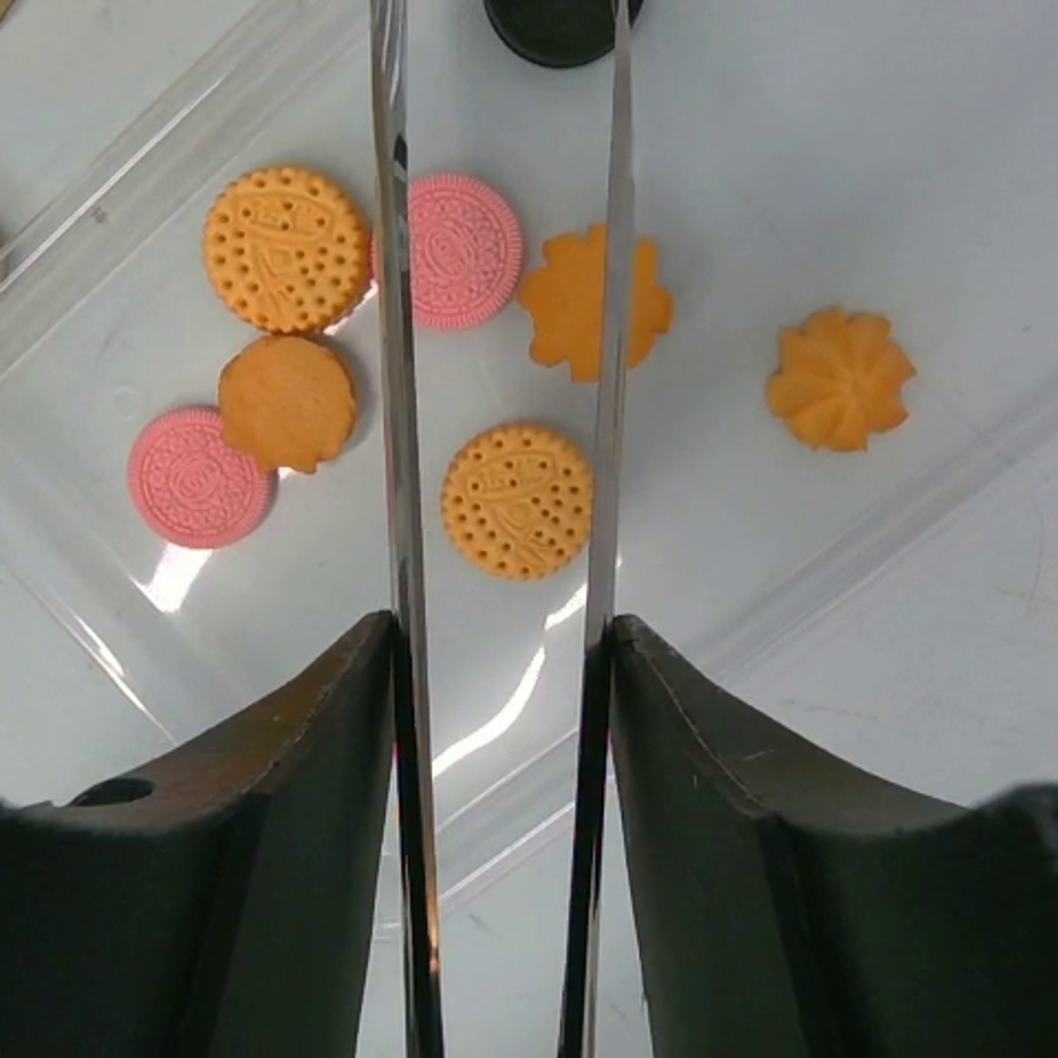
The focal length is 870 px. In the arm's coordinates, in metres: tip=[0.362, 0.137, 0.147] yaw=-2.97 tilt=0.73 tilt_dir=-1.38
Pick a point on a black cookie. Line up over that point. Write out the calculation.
Black cookie: at (558, 34)
Where the gripper would land: (510, 531)
Offset right in the picture ≈ 0.013 m
Offset up in the picture ≈ 0.141 m
Picture right, in the arm's axes = (cos(yaw), sin(yaw)) = (cos(-2.97), sin(-2.97)) = (-0.985, -0.171)
Picture up, in the arm's axes = (-sin(yaw), cos(yaw)) = (0.171, -0.985)
Move = offset right × picture right + offset up × picture up = 0.013 × (-0.985, -0.171) + 0.141 × (0.171, -0.985) = (0.011, -0.141) m
Target = tip + move = (0.362, 0.137) + (0.011, -0.141) = (0.373, -0.004) m
Length of the move = √(0.011² + (-0.141)²) = 0.141 m
Lined up before moving (within 0.02 m)? 0.141 ≥ 0.02, so no
